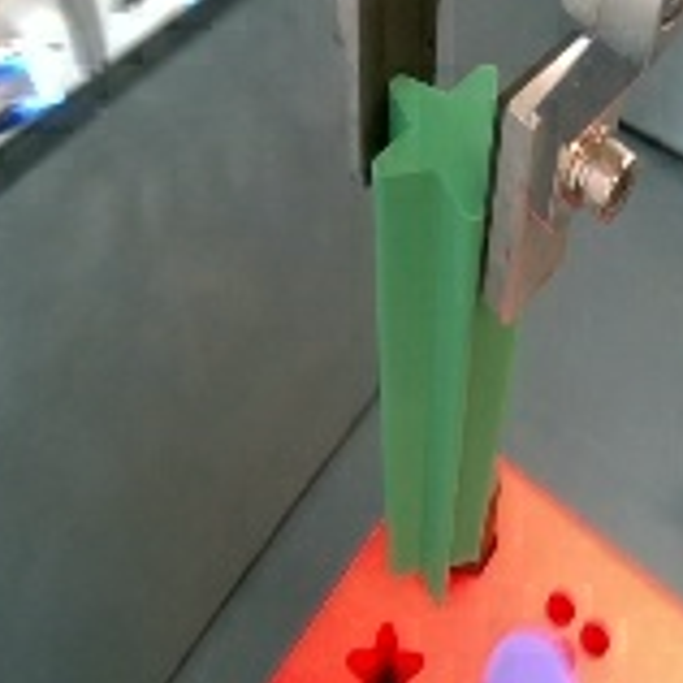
(1) Say which is nearer to the lens: the surface at (x=559, y=140) or the surface at (x=430, y=633).
Solution: The surface at (x=559, y=140), it seems.
(2) Report the point-to-point distance between the surface at (x=654, y=261) and the surface at (x=620, y=28). (Unit: centimeters)
Solution: 47.3 cm or so.
(3) At what distance from the camera does the surface at (x=512, y=296) appear in centimeters?
Solution: Close to 13.5 cm.
